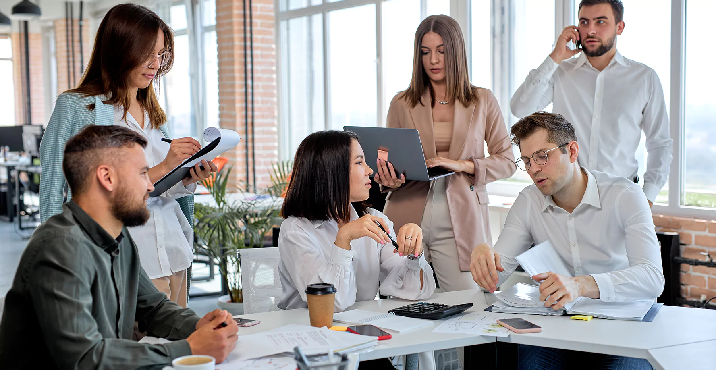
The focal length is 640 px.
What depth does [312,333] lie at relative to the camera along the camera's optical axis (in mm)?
1660

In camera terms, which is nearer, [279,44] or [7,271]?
[7,271]

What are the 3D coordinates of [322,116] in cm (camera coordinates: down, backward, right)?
(-77, -710, -40)

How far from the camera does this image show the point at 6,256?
6.96m

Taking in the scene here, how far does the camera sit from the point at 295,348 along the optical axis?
1280 mm

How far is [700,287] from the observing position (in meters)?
3.55

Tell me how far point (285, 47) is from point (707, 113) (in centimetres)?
484

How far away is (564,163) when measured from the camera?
2.21 metres

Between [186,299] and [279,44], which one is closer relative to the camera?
[186,299]

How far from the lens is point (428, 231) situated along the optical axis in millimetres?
2731

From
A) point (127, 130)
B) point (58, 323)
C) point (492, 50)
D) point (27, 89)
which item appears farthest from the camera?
point (27, 89)

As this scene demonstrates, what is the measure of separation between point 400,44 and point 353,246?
4061 mm

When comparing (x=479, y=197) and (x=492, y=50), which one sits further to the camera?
(x=492, y=50)

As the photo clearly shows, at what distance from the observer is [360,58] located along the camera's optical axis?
6.50 m

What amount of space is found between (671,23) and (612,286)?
2525 mm

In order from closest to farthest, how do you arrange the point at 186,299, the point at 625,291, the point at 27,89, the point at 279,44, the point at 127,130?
the point at 127,130, the point at 625,291, the point at 186,299, the point at 279,44, the point at 27,89

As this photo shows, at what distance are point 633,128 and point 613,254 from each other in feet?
3.54

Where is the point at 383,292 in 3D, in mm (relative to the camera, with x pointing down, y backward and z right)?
(371, -2200, 88)

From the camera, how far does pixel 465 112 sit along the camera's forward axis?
279 cm

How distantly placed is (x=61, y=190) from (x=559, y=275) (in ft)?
5.16

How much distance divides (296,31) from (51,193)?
218 inches

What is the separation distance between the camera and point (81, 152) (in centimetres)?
139

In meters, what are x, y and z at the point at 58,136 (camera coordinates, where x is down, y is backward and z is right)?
(-0.16, -2.05, -0.96)
